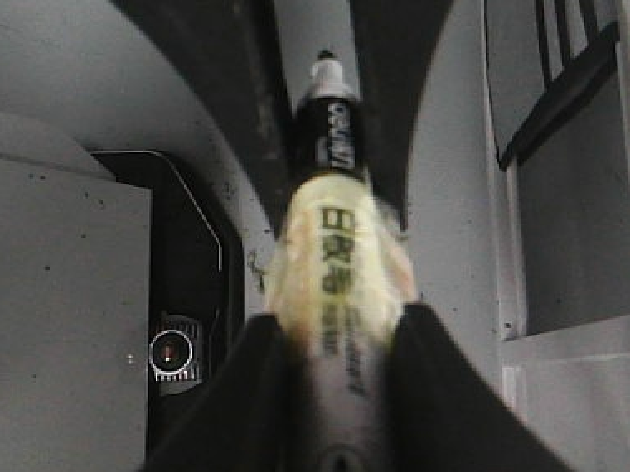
d_depth(point (440, 204), point (141, 421)) (inches): 9.1
sensor-to-point (561, 106) distance (inches): 21.1
closest to lens, point (415, 360) or point (52, 68): point (415, 360)
distance point (440, 204) to point (561, 106) (inches): 22.7
